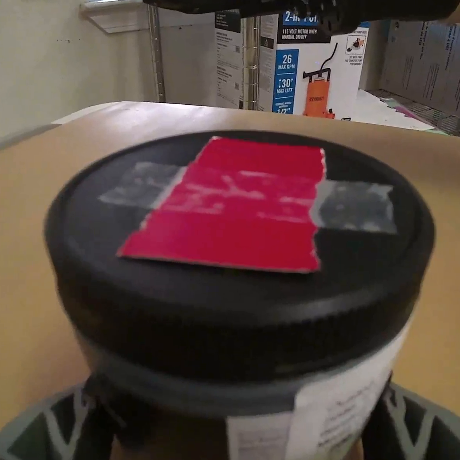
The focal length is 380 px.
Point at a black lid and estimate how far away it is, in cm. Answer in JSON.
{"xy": [193, 322], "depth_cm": 4.8}
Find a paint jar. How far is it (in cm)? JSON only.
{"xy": [238, 383], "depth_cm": 5.4}
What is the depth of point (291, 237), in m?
0.058
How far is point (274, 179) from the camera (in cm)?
7.2
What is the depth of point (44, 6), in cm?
71.8
